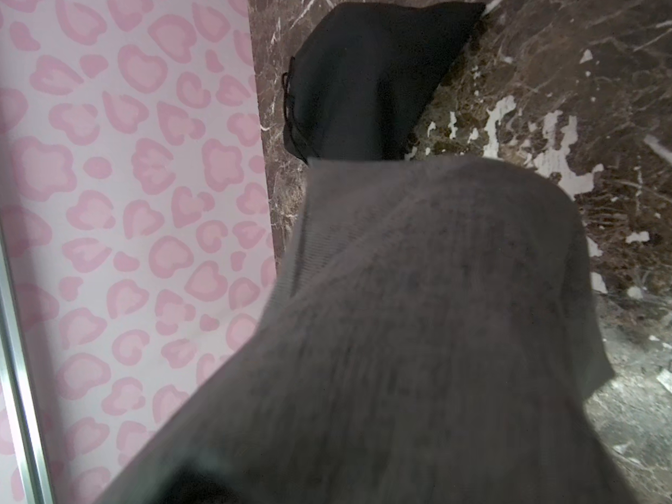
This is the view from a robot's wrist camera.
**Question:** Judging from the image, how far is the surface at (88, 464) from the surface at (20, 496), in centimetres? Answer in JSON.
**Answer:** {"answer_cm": 8.7}

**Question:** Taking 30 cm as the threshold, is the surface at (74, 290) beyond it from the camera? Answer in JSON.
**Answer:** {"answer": true}

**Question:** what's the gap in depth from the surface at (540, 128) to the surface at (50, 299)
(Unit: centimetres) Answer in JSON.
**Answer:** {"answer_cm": 36.6}

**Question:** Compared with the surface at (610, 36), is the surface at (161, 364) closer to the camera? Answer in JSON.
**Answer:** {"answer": false}

